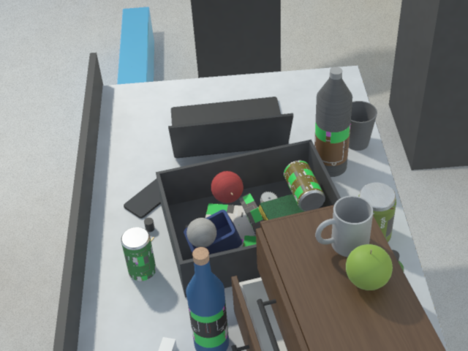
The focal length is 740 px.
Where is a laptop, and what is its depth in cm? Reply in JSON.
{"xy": [228, 130], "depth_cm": 188.4}
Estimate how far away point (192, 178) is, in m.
1.846
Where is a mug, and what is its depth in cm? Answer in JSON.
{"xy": [348, 232], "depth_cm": 135.2}
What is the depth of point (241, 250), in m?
1.622
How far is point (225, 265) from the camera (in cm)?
164.4
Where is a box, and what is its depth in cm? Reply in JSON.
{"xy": [251, 211], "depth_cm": 168.1}
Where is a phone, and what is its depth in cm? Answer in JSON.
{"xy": [144, 200], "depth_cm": 190.0}
